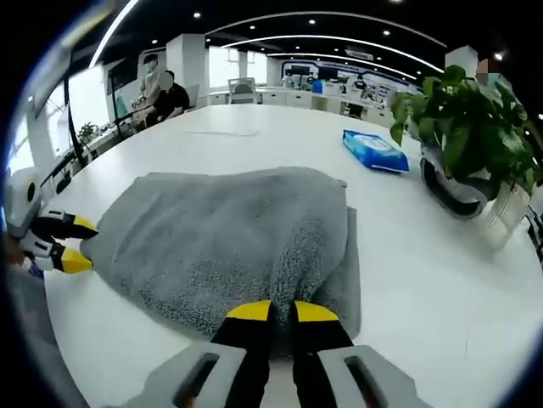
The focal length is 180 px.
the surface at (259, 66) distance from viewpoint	4.120 m.
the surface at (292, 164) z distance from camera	0.292 m.
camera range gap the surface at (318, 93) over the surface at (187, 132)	1.808 m.
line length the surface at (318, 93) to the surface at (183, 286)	3.035 m.
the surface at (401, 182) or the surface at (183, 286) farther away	The surface at (401, 182).
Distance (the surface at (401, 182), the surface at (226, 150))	0.350 m.
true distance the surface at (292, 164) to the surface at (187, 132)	0.424 m.
